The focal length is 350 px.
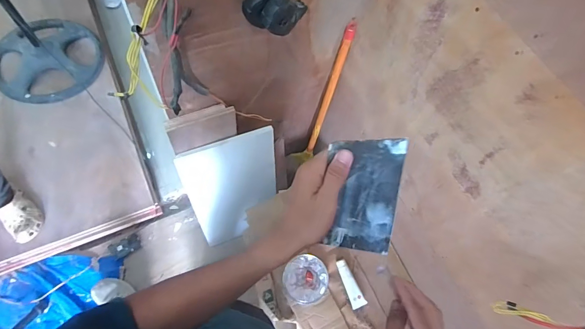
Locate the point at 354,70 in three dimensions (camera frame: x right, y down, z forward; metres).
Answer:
(0.190, -0.289, 1.065)

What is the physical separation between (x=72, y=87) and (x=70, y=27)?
0.360 m

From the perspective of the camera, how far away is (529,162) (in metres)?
0.659

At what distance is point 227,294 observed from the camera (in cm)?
39.2

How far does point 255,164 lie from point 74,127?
92.9 centimetres

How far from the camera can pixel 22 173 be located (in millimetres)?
1425

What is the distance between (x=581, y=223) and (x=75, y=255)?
1682mm

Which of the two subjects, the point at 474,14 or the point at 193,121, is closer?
the point at 474,14

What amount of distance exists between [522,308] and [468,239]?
0.777ft

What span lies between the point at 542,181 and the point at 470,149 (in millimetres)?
158

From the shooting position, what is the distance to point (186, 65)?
31.85 inches

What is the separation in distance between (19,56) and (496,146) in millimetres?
1965

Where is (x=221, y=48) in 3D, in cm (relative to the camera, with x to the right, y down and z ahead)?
(-17.2, -28.4, 84.8)

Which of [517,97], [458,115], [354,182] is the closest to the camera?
[354,182]

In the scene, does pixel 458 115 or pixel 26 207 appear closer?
pixel 458 115

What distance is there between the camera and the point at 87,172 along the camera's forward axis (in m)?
1.494

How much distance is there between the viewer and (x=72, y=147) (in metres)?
1.519

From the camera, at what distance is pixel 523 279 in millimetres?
768

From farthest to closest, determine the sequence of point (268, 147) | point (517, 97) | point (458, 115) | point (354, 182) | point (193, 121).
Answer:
point (268, 147), point (193, 121), point (458, 115), point (517, 97), point (354, 182)

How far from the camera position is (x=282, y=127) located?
1.371 metres

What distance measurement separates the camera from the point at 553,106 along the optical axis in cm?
57.7

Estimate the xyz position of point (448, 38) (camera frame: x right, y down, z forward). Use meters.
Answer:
(0.319, -0.258, 0.711)

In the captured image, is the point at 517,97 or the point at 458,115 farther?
the point at 458,115
